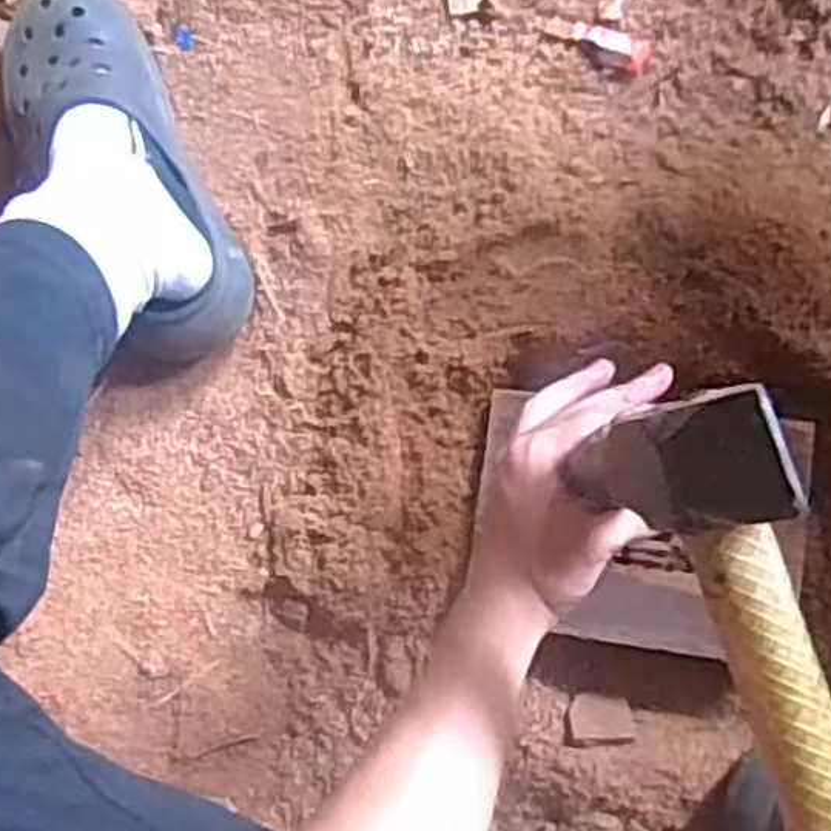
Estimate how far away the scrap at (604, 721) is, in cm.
59.4
